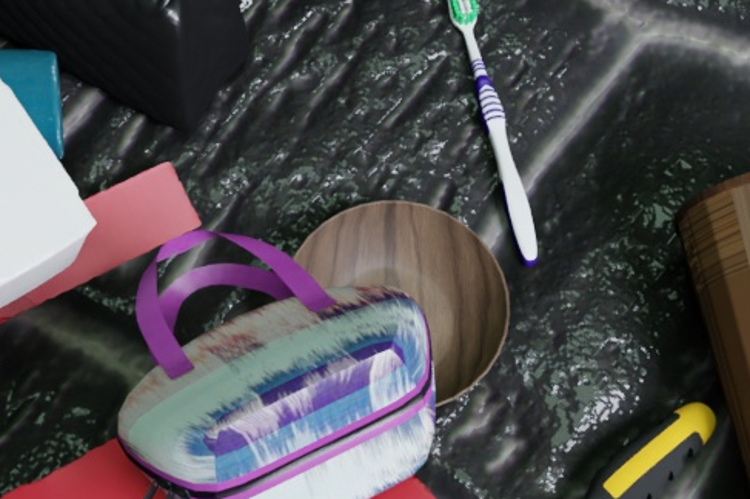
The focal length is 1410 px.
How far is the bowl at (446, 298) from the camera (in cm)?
75.3
